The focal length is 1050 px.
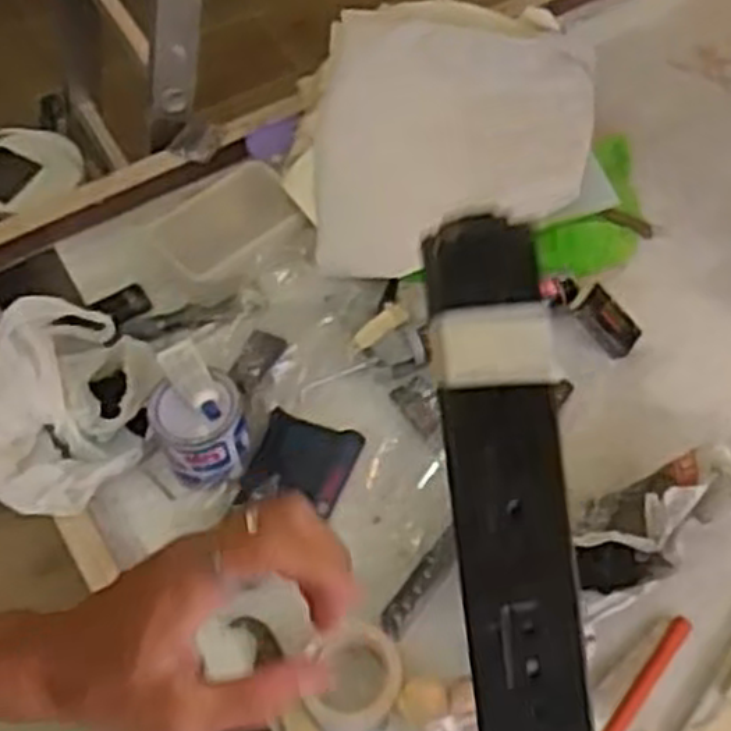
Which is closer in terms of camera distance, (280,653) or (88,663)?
(88,663)

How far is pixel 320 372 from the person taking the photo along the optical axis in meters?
1.28

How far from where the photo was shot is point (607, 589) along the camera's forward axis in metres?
1.12

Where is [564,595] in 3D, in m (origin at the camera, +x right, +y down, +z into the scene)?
(0.079, 0.092, 0.413)

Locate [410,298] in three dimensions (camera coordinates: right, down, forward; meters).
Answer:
(0.056, -0.083, 1.311)

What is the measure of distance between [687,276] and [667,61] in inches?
16.67

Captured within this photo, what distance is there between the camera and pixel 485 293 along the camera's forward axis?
41.3cm

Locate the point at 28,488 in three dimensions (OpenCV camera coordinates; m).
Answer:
(-0.362, 0.132, 1.149)

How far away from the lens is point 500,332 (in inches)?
16.18

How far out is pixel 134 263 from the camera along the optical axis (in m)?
1.39

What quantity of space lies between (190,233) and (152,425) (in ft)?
1.00

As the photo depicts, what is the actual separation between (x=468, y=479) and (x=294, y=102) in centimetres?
113.5

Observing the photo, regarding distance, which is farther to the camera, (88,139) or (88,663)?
(88,139)

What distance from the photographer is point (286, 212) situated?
53.15 inches

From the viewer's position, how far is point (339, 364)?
4.227 ft

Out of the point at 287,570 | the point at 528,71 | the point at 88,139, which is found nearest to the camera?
the point at 287,570

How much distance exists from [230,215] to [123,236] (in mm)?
150

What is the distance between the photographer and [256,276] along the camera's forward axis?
134.3cm

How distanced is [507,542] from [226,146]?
1.13 metres

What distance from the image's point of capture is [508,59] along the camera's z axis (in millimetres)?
1329

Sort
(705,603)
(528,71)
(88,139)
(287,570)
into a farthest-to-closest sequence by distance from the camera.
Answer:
(88,139), (528,71), (705,603), (287,570)

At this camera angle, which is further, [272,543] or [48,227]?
[48,227]

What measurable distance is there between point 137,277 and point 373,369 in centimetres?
34.6
